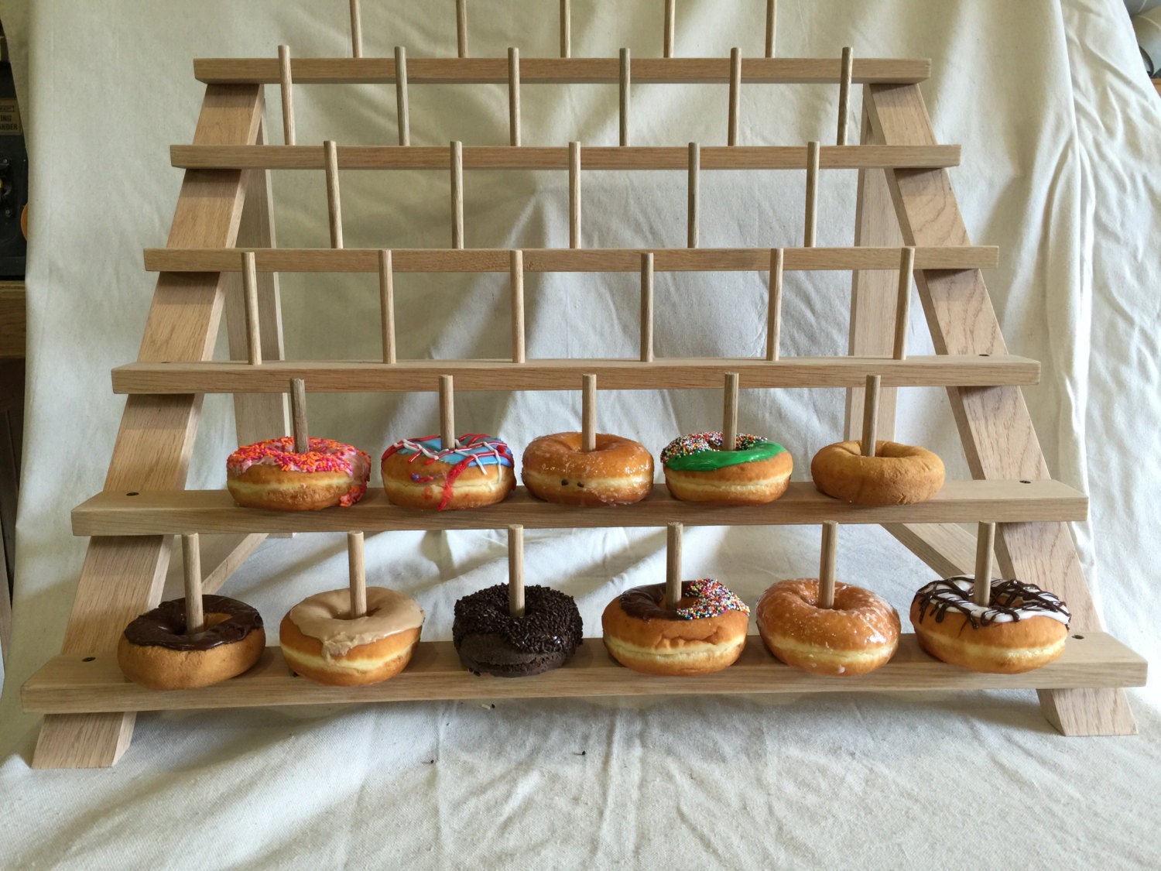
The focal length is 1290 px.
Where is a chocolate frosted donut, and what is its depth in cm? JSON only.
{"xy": [194, 652], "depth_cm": 78.3}
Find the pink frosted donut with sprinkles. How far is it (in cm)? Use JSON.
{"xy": [296, 475], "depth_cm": 78.7}
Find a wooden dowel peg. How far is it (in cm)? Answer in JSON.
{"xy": [903, 301], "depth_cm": 84.6}
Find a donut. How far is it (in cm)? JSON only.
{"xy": [991, 625], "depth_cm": 79.6}
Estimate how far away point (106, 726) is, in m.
0.818
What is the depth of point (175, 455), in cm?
85.1
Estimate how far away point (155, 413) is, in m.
0.859
